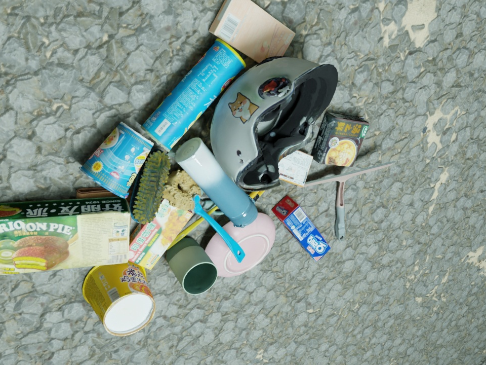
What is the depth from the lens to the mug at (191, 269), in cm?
100.7
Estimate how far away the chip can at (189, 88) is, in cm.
83.8
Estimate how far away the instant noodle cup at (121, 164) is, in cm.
82.2
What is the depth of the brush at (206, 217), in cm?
94.6
